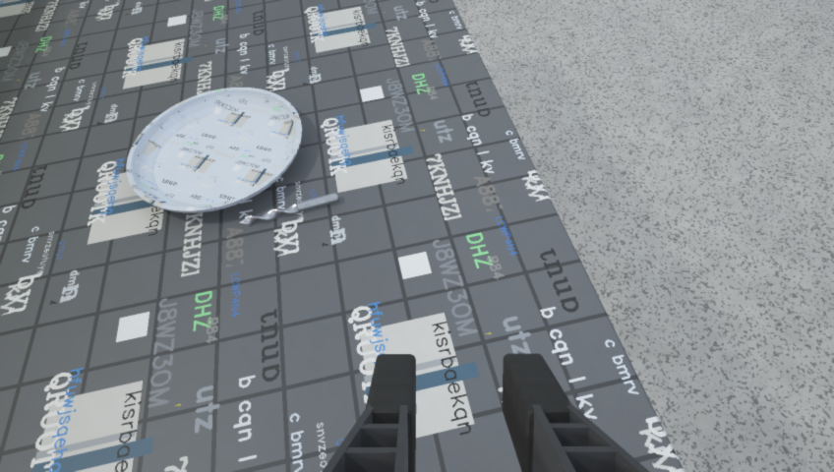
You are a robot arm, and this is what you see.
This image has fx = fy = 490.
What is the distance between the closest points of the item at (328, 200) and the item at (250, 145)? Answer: Approx. 1.2cm.
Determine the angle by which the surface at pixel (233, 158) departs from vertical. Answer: Approx. 90°.
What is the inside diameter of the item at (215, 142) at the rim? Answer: Approx. 14.2cm.
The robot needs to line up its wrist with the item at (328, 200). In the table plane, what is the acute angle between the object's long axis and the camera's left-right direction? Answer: Approx. 16°.
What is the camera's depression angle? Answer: Approx. 54°.
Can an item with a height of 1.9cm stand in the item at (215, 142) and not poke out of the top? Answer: No.
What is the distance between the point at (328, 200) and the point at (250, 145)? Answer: Approx. 10.5cm.
